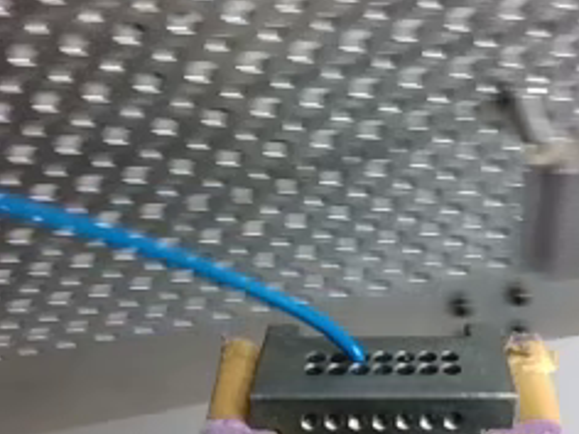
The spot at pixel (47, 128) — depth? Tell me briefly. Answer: 30.8 cm or so.
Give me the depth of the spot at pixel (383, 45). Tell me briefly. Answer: Close to 28.3 cm.
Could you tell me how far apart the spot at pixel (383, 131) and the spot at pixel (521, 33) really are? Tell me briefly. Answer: It comes to 6.6 cm.
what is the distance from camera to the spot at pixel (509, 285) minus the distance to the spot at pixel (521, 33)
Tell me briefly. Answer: 8.1 cm.
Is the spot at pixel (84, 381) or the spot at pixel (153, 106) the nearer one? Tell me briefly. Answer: Pretty sure it's the spot at pixel (153, 106).
